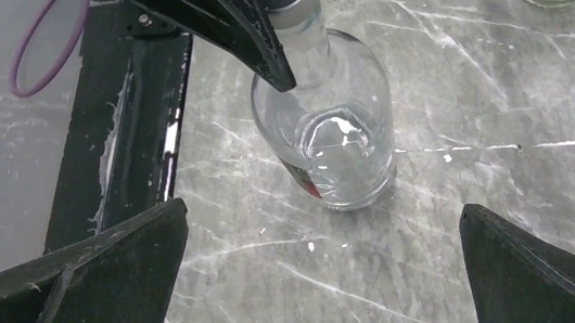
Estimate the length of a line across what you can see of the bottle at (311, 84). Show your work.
Actual size: about 8.0 cm
Endpoints: (257, 125), (364, 46)
Size in pixels = sqrt((364 - 257)^2 + (125 - 46)^2) = 133 px
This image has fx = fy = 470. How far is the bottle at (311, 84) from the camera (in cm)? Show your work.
Distance from the camera = focal length * actual size / size in pixels = 470 * 8.0 / 133 = 28.3 cm
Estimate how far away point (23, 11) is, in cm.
54.7
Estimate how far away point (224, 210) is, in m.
0.430
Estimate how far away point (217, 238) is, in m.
0.422
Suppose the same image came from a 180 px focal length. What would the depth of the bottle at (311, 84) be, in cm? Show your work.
Distance from the camera = focal length * actual size / size in pixels = 180 * 8.0 / 133 = 10.8 cm
